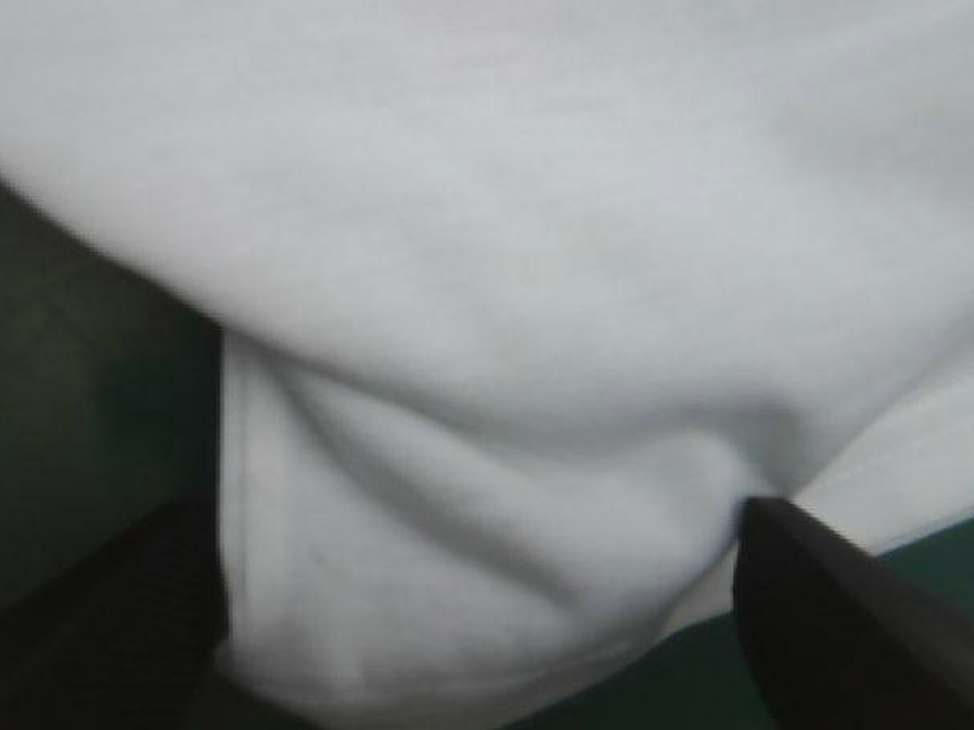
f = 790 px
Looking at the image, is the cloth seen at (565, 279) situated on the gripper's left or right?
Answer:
right
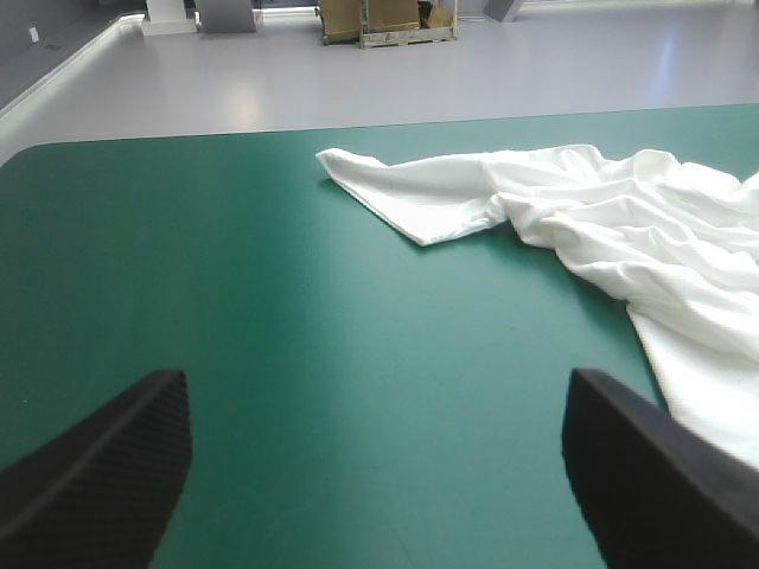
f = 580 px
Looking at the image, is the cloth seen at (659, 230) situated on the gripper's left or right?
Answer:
right
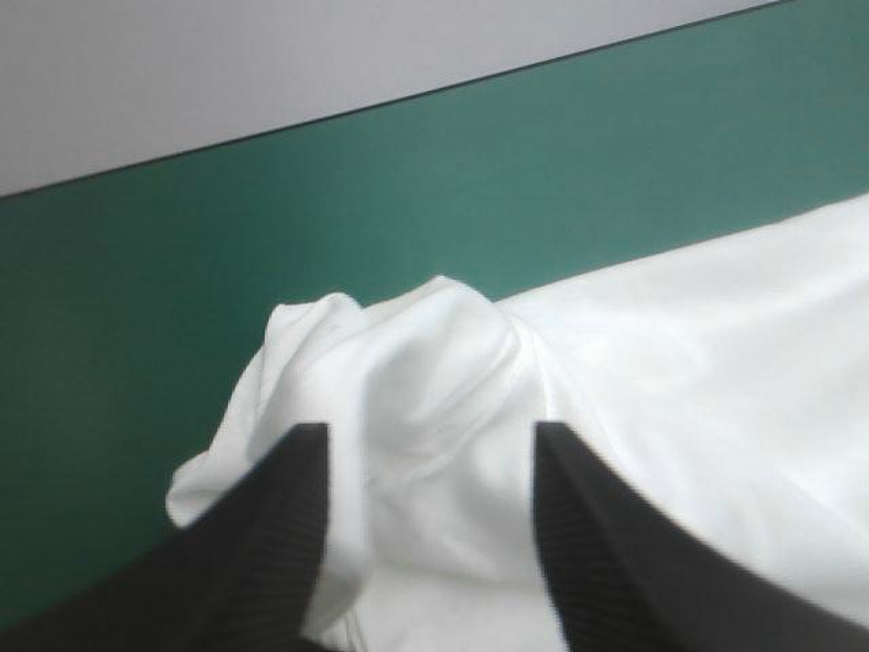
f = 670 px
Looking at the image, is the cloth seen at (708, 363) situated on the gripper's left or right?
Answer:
right
